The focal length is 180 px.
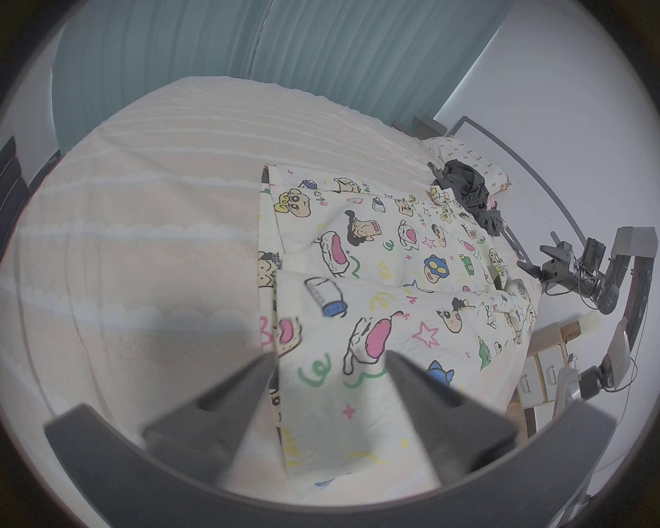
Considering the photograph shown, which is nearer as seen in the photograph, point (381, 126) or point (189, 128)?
point (189, 128)

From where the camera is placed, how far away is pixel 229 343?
0.320ft

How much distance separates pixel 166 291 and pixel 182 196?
101 millimetres

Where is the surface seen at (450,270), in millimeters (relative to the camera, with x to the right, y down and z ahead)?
(183, 10, 235)

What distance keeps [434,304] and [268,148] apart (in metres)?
0.31

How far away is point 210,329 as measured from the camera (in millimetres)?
97

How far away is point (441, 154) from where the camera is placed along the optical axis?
1.01m

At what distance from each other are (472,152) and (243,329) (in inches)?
69.55

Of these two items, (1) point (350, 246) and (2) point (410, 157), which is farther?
(2) point (410, 157)

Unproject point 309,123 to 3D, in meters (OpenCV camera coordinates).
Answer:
(-0.049, -0.358, 0.381)

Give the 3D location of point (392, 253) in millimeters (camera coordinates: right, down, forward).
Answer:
(73, -12, 197)

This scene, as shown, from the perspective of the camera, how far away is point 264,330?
0.359ft

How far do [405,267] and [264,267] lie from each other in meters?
0.15

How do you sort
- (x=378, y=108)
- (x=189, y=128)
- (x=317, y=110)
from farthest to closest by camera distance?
(x=378, y=108) > (x=317, y=110) > (x=189, y=128)

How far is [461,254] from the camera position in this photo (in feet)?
0.94

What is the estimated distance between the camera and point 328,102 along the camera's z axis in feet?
2.33

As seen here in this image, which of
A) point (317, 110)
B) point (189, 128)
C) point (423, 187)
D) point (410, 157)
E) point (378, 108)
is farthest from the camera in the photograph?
point (378, 108)

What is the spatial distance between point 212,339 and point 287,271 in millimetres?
71

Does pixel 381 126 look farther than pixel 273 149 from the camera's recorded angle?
Yes

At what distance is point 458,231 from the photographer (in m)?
0.34

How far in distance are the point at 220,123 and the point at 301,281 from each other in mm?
346

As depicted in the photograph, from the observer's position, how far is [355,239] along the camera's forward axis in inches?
7.37

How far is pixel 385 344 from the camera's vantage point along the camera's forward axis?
122 mm
